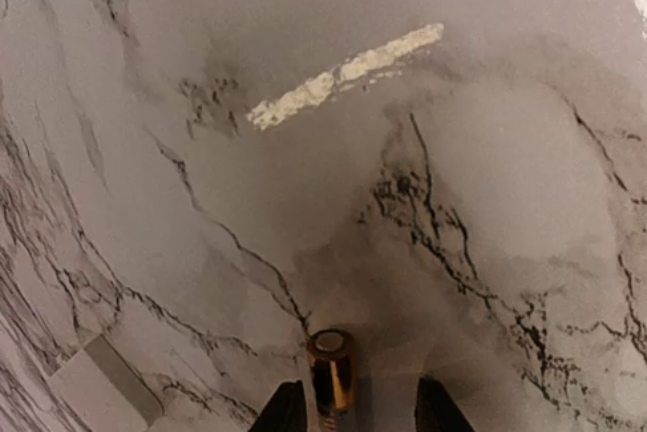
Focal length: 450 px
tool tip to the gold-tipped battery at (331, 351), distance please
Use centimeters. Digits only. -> 1.6
